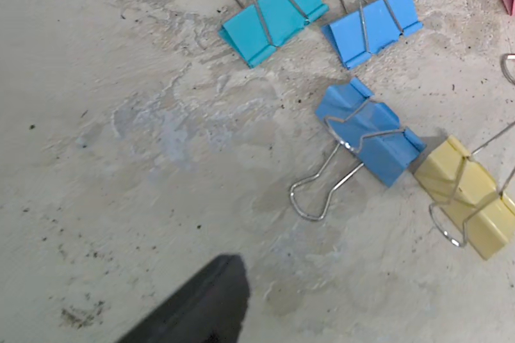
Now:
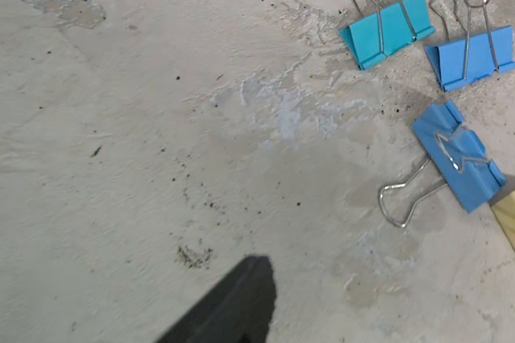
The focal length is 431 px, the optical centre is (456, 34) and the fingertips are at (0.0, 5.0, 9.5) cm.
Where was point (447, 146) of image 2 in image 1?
[352, 126]
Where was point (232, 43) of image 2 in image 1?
[94, 73]
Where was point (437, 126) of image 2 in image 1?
[338, 108]
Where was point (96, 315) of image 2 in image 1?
out of view
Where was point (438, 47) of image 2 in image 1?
[330, 24]
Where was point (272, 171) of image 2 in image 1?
[163, 200]
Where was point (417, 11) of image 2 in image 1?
out of view
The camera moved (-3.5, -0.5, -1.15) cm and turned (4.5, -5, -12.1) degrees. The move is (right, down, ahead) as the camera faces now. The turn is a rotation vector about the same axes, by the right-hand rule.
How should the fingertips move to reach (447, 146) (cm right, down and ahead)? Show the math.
In image 1: (352, 126)
Lens distortion: small
Without the rotation = (352, 126) rotated by (-4.5, 5, 12.1) degrees = (369, 140)
Disparity in x = 369 - 447 = -78 px
Pixels from centre = 369 - 456 = -87 px
Depth = (focal length · move right - pixels from centre · move ahead) / disparity = (431 · (-3.5) - (-87) · (-1.15)) / (-78) = (-1508.5 - 100.05) / (-78) = -1608.55 / (-78) = 20.6 cm
Right of the camera ≈ -0.4 cm
Down from the camera ≈ 5.1 cm
From the fingertips = (right, down, depth) - fingertips = (-0.4, 5.1, 20.6) - (0.0, 5.0, 9.5) = (-0.4, 0.1, 11.1) cm
Between the fingers? no
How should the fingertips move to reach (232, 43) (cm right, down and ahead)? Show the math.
In image 1: (94, 73)
Lens distortion: small
Without the rotation = (94, 73) rotated by (-4.5, 5, 12.1) degrees = (149, 35)
Disparity in x = 149 - 232 = -83 px
Pixels from centre = 149 - 456 = -307 px
Depth = (focal length · move right - pixels from centre · move ahead) / disparity = (431 · (-3.5) - (-307) · (-1.15)) / (-83) = (-1508.5 - 353.05) / (-83) = -1861.55 / (-83) = 22.4 cm
Right of the camera = (x - centre x) · depth / focal length = (232 - 456) · 22.4 / 431 = -11.6 cm
Down from the camera = (y - centre y) · depth / focal length = (43 - 34) · 22.4 / 431 = 0.5 cm
From the fingertips = (right, down, depth) - fingertips = (-11.6, 0.5, 22.4) - (0.0, 5.0, 9.5) = (-11.6, -4.5, 12.9) cm
Between the fingers? no
